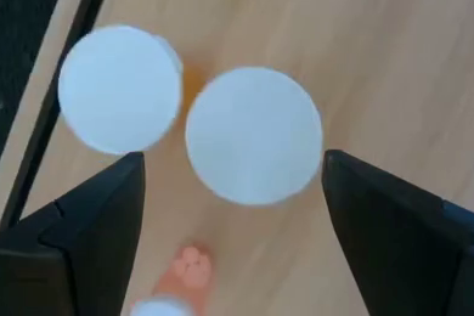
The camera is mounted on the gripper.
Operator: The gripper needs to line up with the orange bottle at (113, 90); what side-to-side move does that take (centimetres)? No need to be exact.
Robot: 4 to the left
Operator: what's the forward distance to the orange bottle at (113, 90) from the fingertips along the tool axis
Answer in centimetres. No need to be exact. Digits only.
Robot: 3
